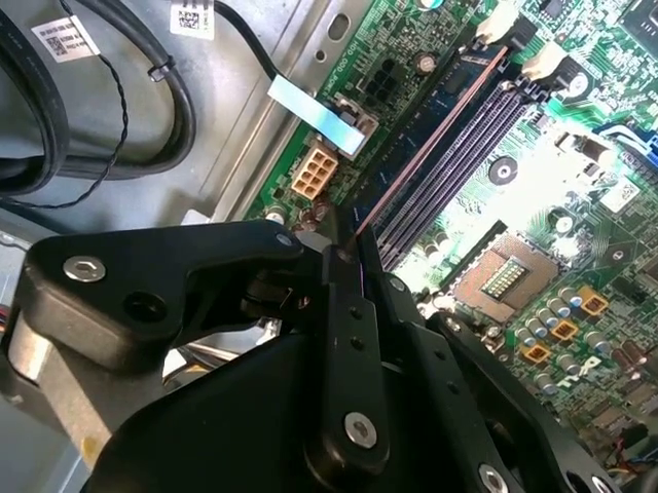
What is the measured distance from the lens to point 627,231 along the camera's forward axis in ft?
0.60

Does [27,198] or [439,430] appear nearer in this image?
[439,430]

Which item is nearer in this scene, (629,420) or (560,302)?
(560,302)

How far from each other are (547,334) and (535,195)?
0.263 feet

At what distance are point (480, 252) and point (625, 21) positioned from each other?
9.9 cm

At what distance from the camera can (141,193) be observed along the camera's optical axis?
0.18 meters

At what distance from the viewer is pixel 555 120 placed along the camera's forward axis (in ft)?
0.52

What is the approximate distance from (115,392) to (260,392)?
23 mm

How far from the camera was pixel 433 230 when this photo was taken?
17.8 centimetres

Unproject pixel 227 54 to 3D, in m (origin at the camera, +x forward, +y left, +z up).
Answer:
(0.154, 0.038, 0.073)

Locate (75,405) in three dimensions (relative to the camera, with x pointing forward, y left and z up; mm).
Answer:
(62, 39, -25)

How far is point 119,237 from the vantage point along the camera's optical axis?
0.08 m

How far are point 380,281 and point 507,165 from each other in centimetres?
8.3

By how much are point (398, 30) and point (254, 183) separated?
0.08 meters

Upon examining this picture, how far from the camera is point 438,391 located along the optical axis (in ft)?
0.26

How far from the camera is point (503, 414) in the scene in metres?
0.09

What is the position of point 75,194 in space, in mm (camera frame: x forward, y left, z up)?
(176, 111, 22)

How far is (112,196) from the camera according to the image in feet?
0.59

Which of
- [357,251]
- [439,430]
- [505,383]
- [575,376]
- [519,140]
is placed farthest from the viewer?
[575,376]

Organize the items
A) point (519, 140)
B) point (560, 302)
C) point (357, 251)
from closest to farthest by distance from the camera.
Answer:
point (357, 251) → point (519, 140) → point (560, 302)

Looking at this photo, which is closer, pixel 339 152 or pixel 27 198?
pixel 339 152

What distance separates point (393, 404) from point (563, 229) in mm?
141

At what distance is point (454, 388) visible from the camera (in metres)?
0.08
